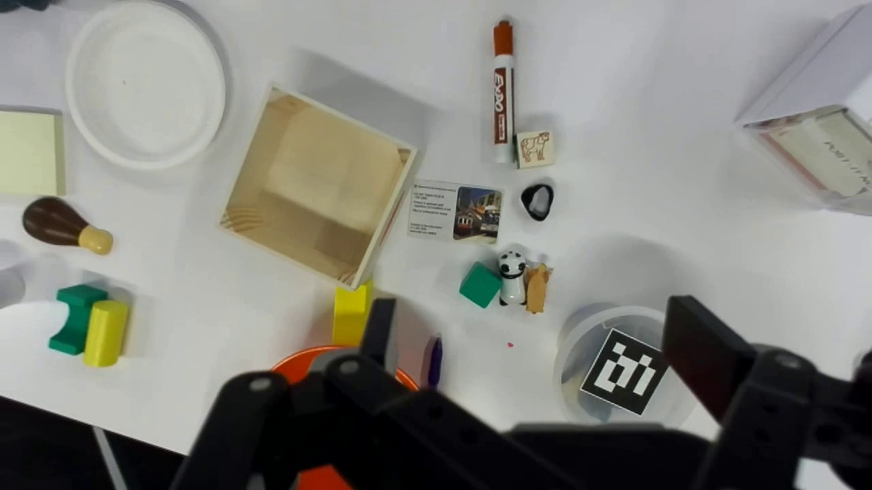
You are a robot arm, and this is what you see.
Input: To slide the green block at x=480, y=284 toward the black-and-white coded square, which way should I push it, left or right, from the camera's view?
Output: right
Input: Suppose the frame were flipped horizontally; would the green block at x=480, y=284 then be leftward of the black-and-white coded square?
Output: no
